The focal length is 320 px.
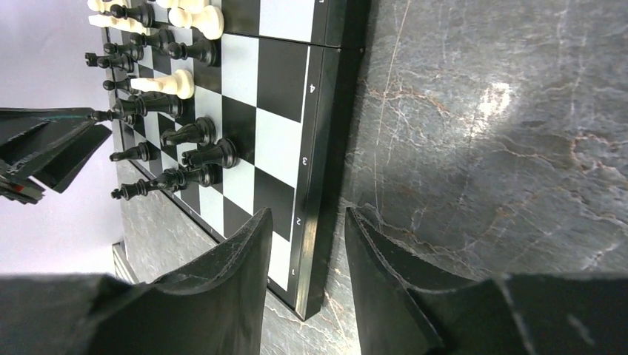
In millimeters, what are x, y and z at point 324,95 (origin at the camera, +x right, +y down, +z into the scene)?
(5, -33, 127)

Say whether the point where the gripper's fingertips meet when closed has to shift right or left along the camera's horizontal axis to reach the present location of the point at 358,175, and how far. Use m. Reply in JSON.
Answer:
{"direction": "right", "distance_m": 0.023}

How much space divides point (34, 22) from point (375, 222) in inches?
17.36

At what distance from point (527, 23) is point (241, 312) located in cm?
11.1

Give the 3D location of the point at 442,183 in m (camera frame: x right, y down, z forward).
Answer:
(0.048, 0.002, 0.118)

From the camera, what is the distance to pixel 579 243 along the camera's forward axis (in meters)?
0.09

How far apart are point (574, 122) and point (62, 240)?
653 millimetres

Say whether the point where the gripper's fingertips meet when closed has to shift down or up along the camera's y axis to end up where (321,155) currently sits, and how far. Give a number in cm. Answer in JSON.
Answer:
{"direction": "up", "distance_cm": 2.7}

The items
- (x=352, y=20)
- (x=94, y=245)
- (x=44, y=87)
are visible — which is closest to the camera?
(x=352, y=20)

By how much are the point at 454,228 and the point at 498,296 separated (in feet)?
0.30

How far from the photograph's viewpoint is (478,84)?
0.333ft

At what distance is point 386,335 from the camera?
0.219 feet

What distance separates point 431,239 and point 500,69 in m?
0.07

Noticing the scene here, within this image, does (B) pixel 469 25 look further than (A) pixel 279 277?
No

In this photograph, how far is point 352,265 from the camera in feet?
0.39

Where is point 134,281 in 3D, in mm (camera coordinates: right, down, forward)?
(-300, 174, 533)

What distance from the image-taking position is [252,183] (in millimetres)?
177

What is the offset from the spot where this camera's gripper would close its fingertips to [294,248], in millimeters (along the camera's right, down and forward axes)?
(-7, 18, 14)

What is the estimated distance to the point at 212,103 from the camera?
18.6 centimetres

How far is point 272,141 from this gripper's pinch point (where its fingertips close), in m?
0.04

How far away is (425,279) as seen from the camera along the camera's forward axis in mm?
70

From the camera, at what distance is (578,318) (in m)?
0.03

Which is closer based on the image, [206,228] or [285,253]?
[285,253]

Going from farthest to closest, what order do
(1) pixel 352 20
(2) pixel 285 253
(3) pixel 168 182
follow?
(3) pixel 168 182 > (2) pixel 285 253 > (1) pixel 352 20

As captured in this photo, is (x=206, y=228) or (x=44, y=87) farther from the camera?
(x=44, y=87)

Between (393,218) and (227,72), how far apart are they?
11.2 centimetres

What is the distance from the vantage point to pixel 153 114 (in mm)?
253
